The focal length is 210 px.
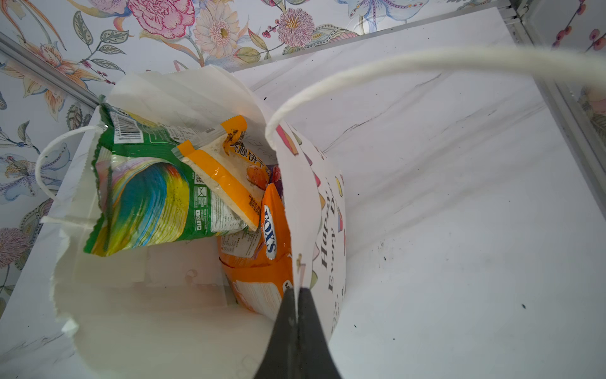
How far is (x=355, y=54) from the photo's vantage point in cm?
47.3

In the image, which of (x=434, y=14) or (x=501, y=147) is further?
(x=434, y=14)

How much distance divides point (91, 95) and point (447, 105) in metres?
1.022

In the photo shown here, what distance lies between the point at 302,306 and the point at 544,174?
1.353ft

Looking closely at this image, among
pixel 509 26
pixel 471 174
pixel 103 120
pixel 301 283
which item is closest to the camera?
pixel 301 283

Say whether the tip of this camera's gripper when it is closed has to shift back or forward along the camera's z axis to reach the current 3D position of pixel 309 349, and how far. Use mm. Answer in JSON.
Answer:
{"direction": "back", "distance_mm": 32}

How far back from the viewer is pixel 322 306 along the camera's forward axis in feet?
0.461

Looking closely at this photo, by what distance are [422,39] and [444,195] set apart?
1.039 ft

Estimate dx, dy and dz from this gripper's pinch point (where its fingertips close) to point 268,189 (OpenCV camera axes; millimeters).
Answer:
(-23, -42, 98)

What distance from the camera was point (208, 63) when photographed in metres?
0.604

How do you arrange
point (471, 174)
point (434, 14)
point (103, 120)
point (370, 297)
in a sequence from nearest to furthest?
point (103, 120)
point (370, 297)
point (471, 174)
point (434, 14)

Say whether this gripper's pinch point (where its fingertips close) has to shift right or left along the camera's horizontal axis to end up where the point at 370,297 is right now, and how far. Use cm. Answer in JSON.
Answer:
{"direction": "right", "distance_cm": 10.9}

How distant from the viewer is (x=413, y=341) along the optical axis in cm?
27.1

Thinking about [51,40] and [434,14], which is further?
[51,40]

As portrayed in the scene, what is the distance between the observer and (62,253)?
16.0 centimetres

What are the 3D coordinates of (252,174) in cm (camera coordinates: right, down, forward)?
(-4.2, -0.5, 21.3)

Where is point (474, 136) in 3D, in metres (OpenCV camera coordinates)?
(0.289, -0.064, 0.340)

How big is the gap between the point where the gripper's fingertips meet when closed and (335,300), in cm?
10.5

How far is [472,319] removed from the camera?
0.263 m

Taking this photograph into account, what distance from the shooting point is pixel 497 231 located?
28.7 cm

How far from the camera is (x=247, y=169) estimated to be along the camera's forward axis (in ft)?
0.686

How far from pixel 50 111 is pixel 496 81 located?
1.118 metres

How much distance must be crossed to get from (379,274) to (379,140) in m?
0.213

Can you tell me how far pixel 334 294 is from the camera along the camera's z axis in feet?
0.596

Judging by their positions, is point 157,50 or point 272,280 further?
point 157,50

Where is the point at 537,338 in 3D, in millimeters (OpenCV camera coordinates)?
(277, 171, 242)
